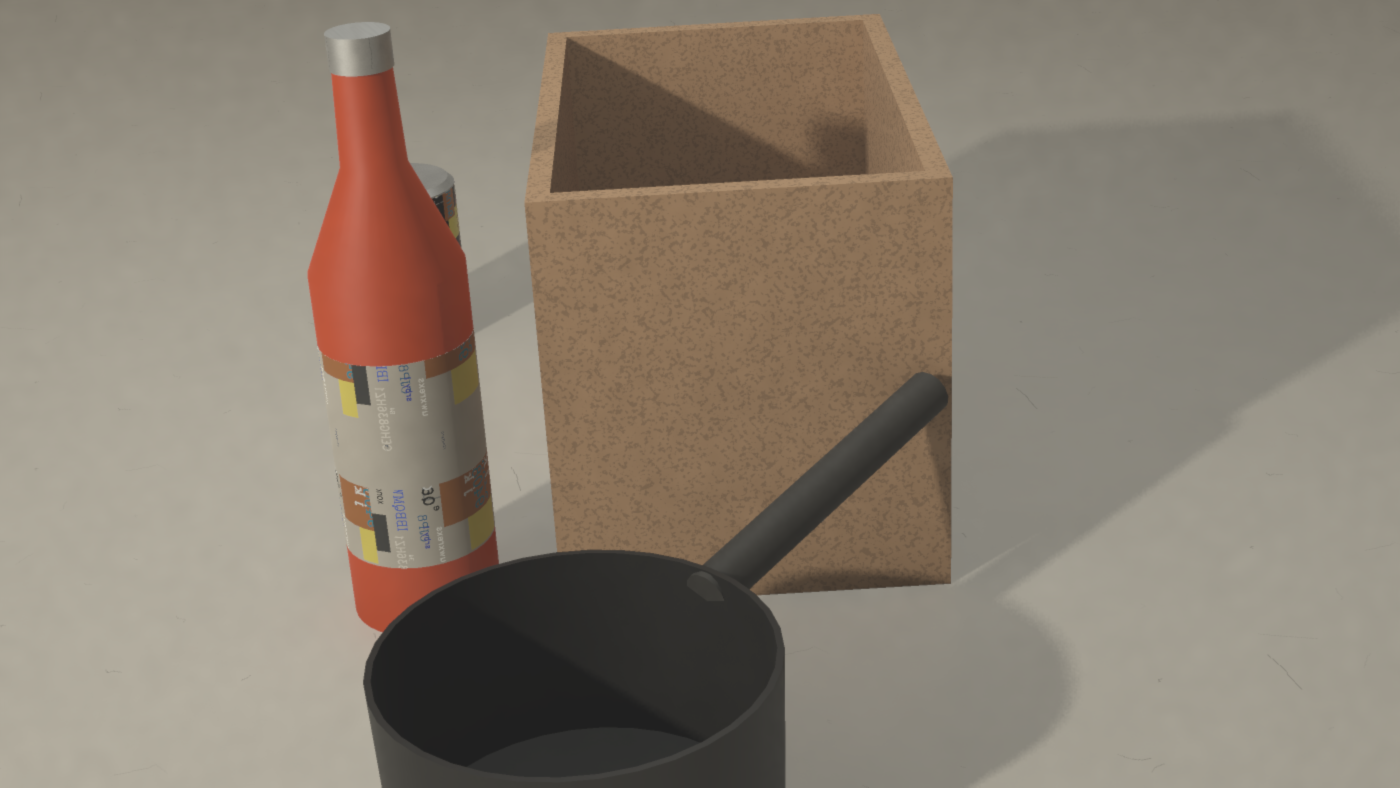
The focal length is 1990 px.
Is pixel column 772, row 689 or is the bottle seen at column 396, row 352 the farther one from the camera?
The bottle seen at column 396, row 352 sits farther back.
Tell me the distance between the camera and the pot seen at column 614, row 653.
It's roughly 35.3 in from the lens.
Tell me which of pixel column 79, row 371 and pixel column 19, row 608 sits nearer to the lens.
Going with pixel column 19, row 608.
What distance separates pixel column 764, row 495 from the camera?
Roughly 39.1 in from the viewpoint.
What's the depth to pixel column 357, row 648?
39.1 in, roughly.
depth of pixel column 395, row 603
I'd estimate 39.1 in.
